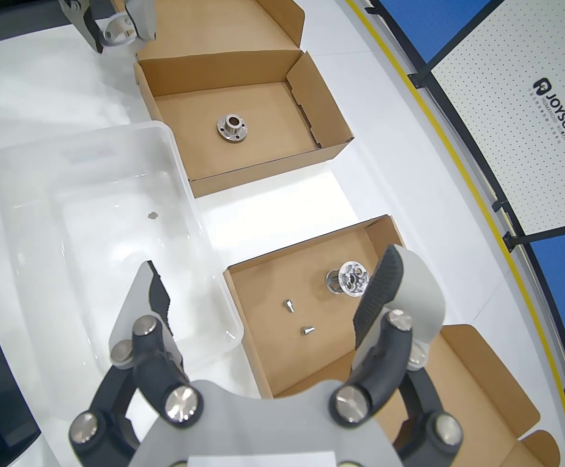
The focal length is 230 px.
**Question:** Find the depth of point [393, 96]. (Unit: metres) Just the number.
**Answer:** 1.626

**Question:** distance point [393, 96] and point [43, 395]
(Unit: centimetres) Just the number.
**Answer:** 212.3

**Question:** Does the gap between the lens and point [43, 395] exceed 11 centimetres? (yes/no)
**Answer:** Yes.

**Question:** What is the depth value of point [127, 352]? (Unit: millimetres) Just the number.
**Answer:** 73

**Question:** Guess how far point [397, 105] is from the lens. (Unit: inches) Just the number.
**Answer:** 63.8

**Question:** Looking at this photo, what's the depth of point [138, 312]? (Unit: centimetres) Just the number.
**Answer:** 8.3

